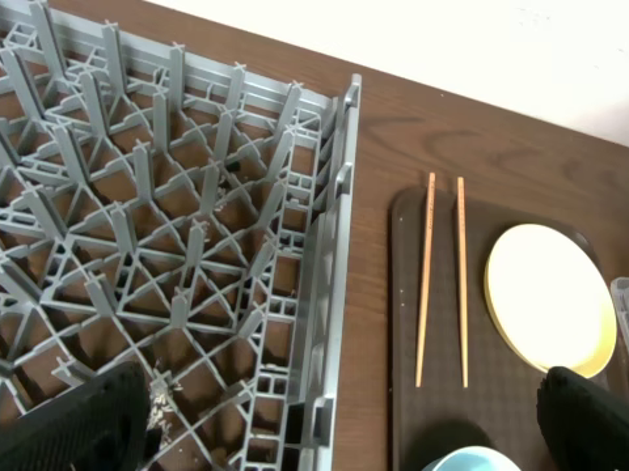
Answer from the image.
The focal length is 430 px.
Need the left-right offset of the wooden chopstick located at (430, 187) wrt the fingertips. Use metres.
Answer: 0.099 metres right.
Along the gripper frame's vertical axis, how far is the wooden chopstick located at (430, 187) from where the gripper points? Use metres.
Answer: 0.097 metres down.
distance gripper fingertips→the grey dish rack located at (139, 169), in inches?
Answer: 12.0 inches.
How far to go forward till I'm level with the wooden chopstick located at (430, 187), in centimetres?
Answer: 40.5 centimetres.
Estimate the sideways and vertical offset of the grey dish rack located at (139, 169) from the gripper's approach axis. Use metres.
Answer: 0.164 metres left, then 0.028 metres down.
